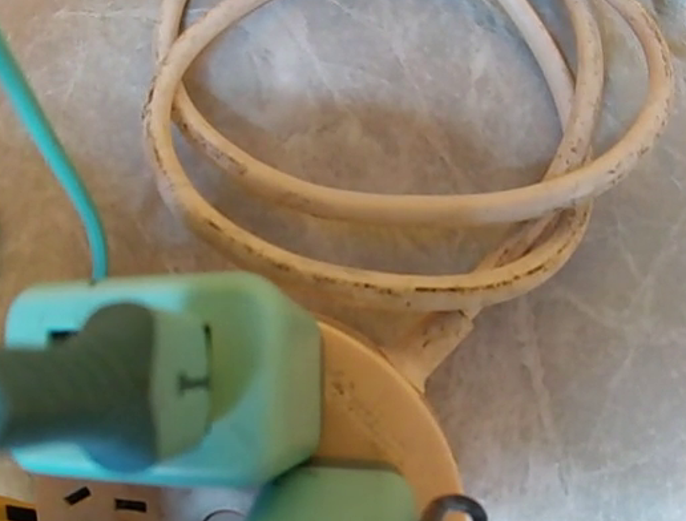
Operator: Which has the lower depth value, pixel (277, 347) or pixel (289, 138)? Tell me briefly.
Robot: The nearer one is pixel (277, 347).
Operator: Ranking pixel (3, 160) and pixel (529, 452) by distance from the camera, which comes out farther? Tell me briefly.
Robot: Pixel (3, 160) is further away.
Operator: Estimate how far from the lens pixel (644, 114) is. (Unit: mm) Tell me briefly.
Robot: Close to 116 millimeters.
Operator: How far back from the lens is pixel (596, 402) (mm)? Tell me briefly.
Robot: Pixel (596, 402) sits about 128 millimeters away.
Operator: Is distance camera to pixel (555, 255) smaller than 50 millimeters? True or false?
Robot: False.
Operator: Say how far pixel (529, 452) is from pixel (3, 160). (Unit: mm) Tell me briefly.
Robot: ~174 millimeters
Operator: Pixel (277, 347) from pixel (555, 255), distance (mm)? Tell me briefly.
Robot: That's roughly 77 millimeters.
